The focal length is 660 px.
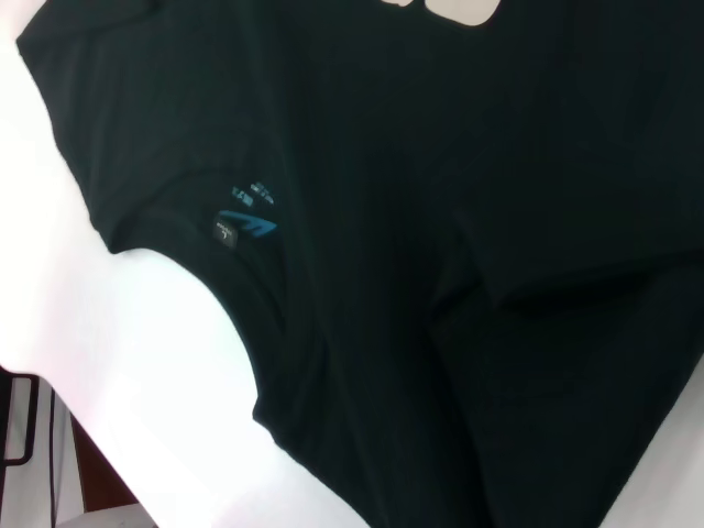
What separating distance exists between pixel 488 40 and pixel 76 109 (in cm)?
28.7

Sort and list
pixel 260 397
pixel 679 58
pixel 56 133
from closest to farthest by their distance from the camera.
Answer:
pixel 679 58 < pixel 260 397 < pixel 56 133

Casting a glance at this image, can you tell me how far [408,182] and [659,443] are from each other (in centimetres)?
13.6

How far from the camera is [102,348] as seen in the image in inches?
15.34

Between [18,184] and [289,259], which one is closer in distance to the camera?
[289,259]

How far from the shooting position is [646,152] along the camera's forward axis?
232mm

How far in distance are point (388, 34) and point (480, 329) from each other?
138mm

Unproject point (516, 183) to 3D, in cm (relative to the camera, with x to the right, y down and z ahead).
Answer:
(6.0, -3.1, 25.4)

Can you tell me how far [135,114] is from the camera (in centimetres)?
40.2

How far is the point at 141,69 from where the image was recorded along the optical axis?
0.40 m

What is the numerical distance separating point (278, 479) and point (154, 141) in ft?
0.67

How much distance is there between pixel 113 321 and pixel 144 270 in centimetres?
3.6

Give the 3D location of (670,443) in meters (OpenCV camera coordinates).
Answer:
(0.102, 0.058, 0.221)

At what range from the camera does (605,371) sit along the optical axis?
0.24 meters

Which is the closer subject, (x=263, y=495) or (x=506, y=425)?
(x=506, y=425)

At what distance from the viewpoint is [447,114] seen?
27.7cm

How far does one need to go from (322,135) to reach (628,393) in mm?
167

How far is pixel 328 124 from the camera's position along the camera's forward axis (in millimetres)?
304

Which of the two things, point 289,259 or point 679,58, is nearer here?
point 679,58

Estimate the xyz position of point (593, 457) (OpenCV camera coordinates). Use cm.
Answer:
(8.2, 6.7, 23.6)

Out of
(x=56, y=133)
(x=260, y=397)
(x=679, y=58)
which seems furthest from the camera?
(x=56, y=133)

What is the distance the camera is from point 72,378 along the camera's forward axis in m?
0.40

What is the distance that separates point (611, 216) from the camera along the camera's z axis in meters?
0.24
